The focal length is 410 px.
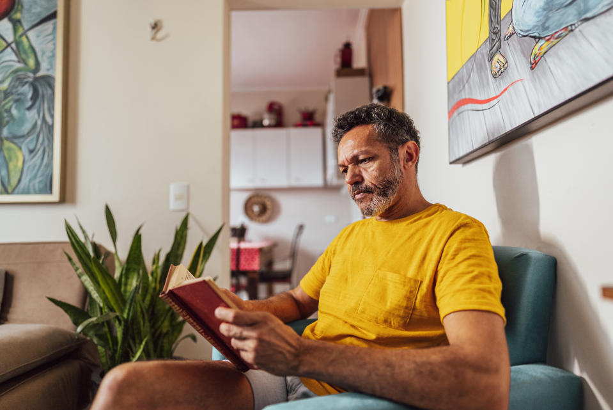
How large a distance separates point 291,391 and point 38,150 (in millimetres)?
1955

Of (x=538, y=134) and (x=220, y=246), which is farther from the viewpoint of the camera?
(x=220, y=246)

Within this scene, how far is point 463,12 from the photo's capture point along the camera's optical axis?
1.37m

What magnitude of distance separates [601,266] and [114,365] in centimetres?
180

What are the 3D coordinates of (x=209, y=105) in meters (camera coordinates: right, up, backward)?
(-0.54, 0.56, -2.27)

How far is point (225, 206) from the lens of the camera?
2312 millimetres

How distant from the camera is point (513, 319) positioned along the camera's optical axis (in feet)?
3.01

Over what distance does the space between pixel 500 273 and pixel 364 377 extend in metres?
0.48

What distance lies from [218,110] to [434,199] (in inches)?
49.4

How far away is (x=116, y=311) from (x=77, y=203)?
0.81 meters

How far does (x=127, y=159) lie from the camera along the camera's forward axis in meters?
2.25

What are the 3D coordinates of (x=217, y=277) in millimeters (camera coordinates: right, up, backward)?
(-469, -382, -2125)

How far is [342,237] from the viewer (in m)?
1.32

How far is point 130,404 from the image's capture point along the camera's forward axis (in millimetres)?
887

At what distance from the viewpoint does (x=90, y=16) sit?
2299mm

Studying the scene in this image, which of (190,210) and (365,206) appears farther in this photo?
(190,210)

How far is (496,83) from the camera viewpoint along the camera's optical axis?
3.71ft

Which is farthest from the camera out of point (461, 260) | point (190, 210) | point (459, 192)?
point (190, 210)

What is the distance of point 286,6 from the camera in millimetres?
2451

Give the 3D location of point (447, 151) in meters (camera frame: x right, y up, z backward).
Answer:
(0.57, 0.22, -1.65)

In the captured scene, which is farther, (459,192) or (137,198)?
(137,198)

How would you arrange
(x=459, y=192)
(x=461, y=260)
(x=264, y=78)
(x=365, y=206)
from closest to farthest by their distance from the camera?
(x=461, y=260) < (x=365, y=206) < (x=459, y=192) < (x=264, y=78)

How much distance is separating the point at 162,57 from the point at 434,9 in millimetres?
1472
